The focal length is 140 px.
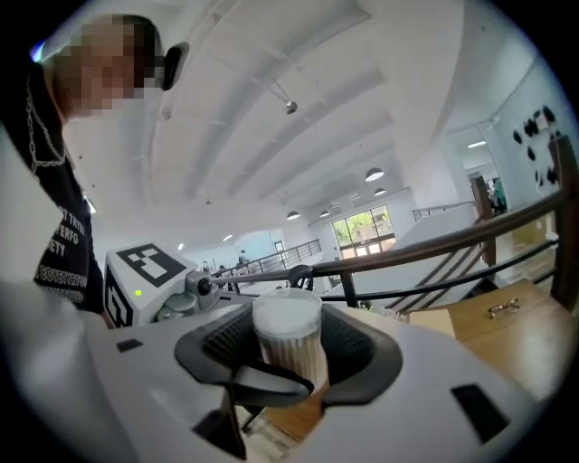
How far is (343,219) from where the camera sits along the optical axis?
6.234 m

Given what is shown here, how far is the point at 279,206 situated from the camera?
583.9 cm

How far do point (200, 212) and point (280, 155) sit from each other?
11.359 feet

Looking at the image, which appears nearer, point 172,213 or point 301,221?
point 172,213

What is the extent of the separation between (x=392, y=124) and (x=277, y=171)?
3719 mm

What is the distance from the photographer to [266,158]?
3.445m

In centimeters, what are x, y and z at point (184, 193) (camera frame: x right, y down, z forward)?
(-319.4, -128.3, 347.2)

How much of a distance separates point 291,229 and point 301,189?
5.742 ft

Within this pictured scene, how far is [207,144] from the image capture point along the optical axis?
2259 mm

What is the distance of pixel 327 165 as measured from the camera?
425.7cm

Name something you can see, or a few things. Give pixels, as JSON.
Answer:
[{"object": "white lid", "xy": [287, 315]}]

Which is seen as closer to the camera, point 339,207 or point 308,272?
point 308,272

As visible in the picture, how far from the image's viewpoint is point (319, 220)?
6.284 meters

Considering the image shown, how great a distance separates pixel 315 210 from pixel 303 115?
4.307 m

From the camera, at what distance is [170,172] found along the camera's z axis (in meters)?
2.415

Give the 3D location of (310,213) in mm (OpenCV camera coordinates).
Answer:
(1006, -1039, 6304)

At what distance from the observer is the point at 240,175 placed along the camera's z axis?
3892 millimetres
